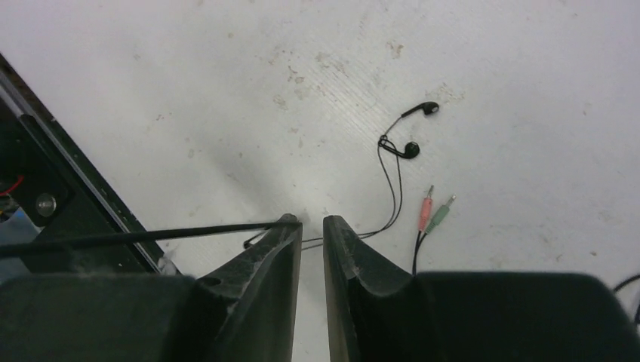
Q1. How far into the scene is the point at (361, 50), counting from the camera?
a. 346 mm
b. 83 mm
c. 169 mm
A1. a. 346 mm

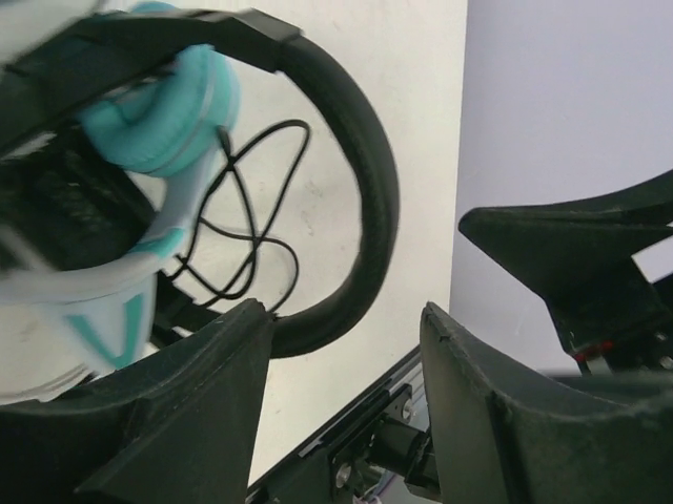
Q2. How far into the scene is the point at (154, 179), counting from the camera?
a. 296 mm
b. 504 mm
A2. a. 296 mm

